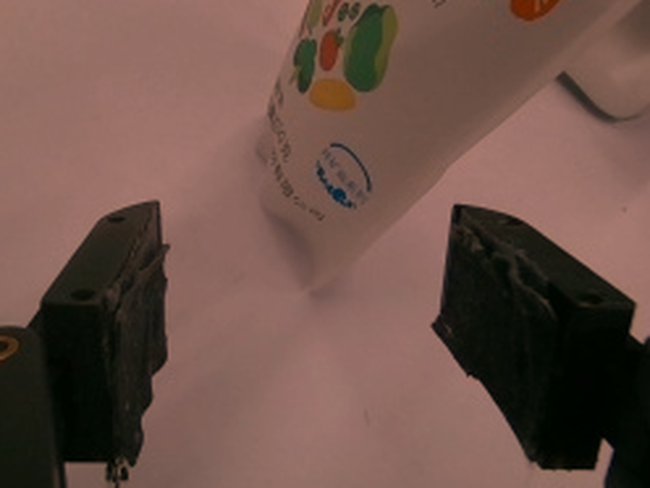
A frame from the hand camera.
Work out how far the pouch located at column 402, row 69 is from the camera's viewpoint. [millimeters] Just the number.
123
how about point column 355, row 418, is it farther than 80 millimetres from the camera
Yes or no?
yes
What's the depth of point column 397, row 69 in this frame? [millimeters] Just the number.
124
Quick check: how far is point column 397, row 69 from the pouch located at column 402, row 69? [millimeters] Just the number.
2
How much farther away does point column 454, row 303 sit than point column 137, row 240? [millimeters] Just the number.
22
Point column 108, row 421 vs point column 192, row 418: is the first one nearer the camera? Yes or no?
yes
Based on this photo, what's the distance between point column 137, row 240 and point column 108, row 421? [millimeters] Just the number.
28
